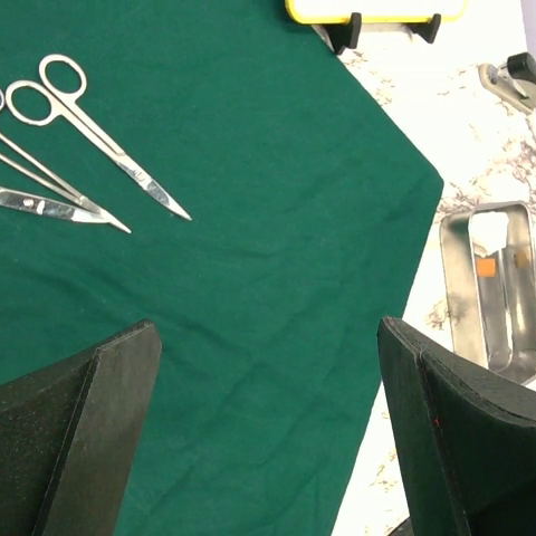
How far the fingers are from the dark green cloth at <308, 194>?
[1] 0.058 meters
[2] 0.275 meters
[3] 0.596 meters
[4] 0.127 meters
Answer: 2
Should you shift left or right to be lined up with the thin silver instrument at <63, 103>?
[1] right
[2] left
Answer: 2
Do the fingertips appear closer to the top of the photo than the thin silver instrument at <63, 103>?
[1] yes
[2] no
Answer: 2
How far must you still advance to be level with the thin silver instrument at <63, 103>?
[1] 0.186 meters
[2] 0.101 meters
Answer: 1
